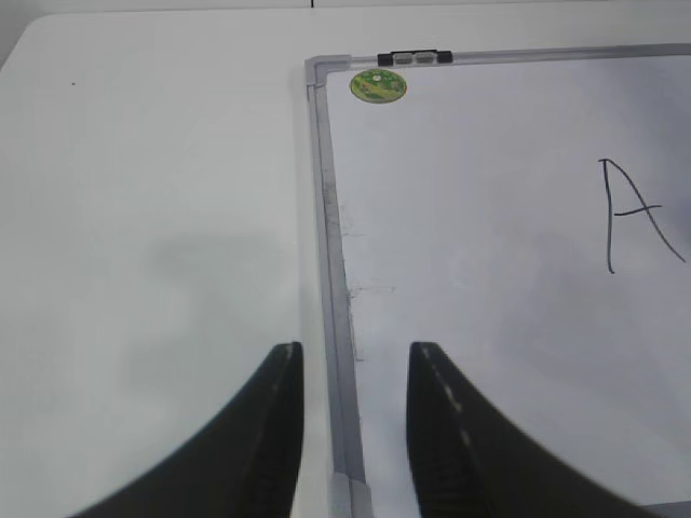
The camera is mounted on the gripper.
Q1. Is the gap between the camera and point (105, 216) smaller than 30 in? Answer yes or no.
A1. yes

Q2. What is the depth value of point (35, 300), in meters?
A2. Looks like 0.356 m.

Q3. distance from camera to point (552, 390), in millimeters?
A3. Point (552, 390) sits about 320 mm away.

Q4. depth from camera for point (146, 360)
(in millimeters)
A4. Looks like 329 mm.

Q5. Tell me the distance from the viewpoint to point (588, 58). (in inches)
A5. Somewhere near 21.2 in.

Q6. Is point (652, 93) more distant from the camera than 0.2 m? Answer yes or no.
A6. yes

